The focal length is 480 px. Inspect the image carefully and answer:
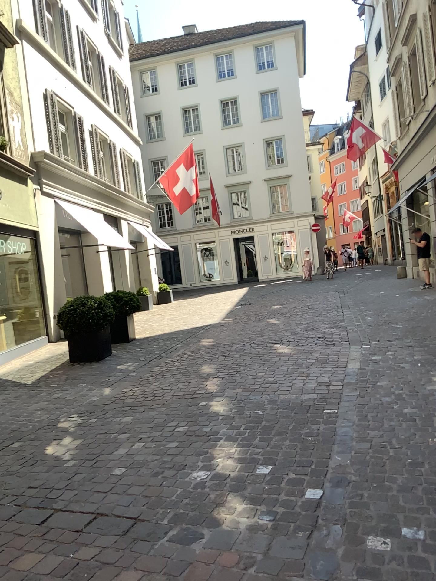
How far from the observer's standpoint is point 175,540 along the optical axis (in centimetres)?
228

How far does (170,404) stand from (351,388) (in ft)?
5.52

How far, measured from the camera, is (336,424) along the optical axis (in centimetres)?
353

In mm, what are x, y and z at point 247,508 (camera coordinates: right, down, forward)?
(148, 1134, 2479)

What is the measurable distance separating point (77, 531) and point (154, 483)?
55 centimetres

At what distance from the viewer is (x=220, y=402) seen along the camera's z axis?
14.5ft

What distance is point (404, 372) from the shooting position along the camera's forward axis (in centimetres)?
469

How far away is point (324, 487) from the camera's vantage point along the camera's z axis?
103 inches

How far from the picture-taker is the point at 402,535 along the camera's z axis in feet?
7.00

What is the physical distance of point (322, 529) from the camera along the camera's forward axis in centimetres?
224

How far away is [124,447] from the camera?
11.7 ft

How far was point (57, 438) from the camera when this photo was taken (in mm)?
3984

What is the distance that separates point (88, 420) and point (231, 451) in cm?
172

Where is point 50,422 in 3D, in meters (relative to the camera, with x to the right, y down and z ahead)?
(-1.57, 1.24, 4.47)

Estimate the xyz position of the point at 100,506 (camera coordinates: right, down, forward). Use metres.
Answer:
(-0.67, 1.22, 2.69)
